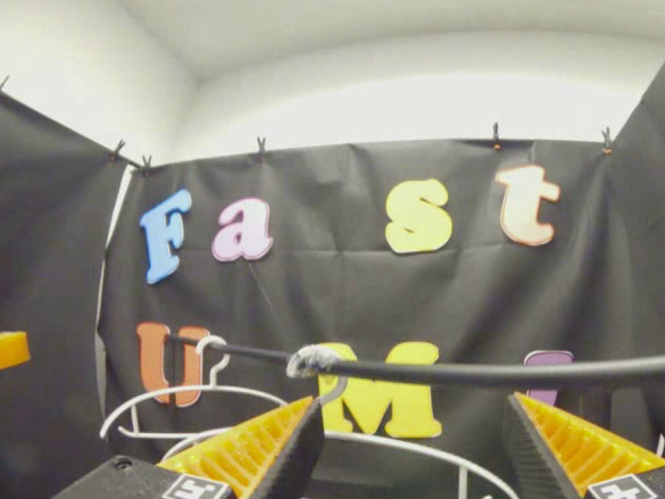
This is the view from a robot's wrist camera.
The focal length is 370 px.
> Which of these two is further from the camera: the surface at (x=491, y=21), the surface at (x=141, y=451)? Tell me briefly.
My answer is the surface at (x=491, y=21).
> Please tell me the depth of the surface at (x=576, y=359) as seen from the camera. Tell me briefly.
It's about 70.7 centimeters away.
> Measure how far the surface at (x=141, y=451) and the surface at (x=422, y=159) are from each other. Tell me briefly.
Somewhere around 131.0 centimeters.
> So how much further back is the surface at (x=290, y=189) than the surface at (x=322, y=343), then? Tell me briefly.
It's 14.6 centimeters deeper.
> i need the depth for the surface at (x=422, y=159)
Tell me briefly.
About 104.3 centimeters from the camera.
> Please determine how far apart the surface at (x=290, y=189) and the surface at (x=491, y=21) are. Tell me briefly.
~191.4 centimeters
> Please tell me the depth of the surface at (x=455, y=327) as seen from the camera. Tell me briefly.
It's about 80.6 centimeters away.
